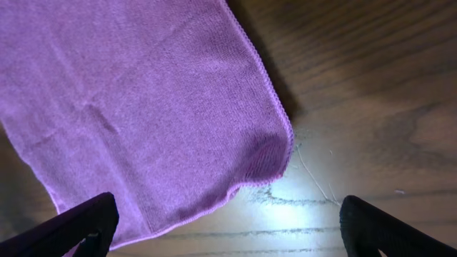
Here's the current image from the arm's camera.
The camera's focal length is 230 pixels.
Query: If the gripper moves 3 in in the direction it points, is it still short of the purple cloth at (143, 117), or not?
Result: yes
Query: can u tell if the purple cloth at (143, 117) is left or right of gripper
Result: left
